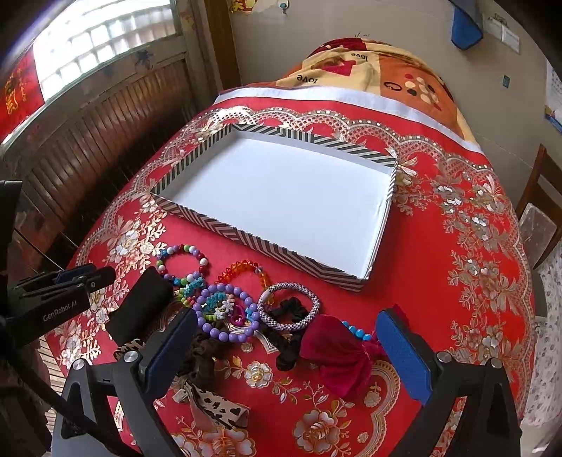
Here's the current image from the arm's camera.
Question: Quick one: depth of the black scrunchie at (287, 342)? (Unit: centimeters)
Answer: 19.3 centimeters.

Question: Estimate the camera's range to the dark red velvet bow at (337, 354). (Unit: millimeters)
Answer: 168 millimeters.

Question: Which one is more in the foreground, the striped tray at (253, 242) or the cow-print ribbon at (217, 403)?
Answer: The cow-print ribbon.

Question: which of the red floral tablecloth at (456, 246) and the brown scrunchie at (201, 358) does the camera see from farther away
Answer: The red floral tablecloth.

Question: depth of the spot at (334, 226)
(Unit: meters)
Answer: 0.266 meters.

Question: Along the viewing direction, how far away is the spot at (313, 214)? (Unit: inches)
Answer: 11.0 inches.

